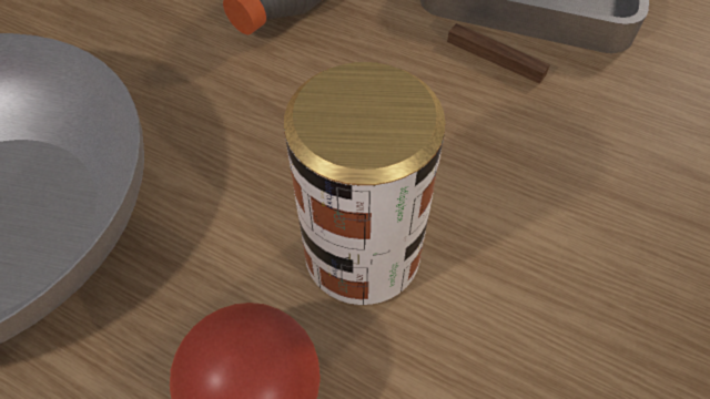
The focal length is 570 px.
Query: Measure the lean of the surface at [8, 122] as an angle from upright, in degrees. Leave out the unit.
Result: 59
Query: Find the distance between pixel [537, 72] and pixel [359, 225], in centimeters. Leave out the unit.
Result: 22.8
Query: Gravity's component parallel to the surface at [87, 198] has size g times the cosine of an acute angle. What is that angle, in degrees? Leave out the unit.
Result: 90
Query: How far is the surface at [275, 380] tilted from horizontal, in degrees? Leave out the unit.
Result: 37
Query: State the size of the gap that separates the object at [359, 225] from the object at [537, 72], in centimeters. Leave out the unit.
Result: 15.3
